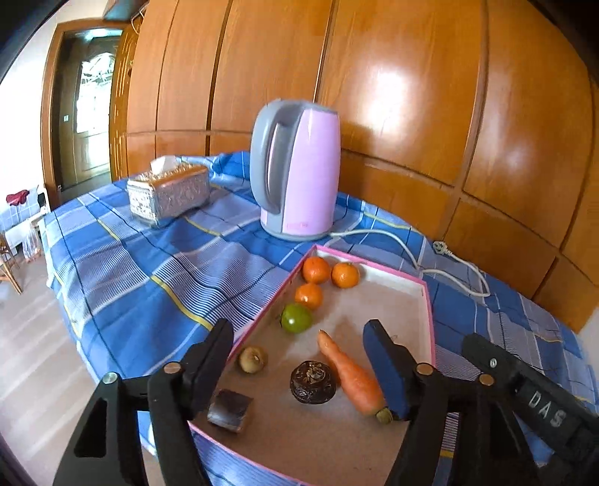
the point at (336, 260) depth from viewpoint = 35 centimetres
the point at (131, 317) depth = 22 centimetres
closest between the point at (166, 120) and the point at (394, 203) = the point at (394, 203)
